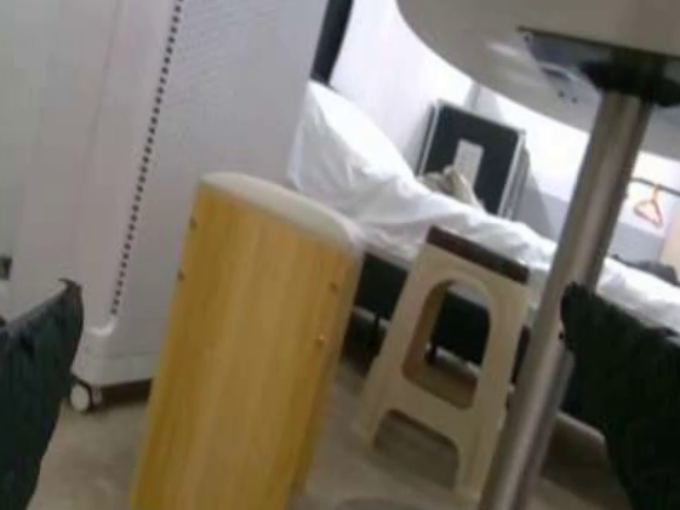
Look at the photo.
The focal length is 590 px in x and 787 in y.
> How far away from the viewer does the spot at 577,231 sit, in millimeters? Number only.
876
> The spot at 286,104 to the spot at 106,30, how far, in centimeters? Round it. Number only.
44
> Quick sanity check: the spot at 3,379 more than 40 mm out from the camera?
Yep.
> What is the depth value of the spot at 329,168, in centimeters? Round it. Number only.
213
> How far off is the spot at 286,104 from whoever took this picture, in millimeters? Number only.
1346
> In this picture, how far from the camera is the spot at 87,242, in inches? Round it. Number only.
40
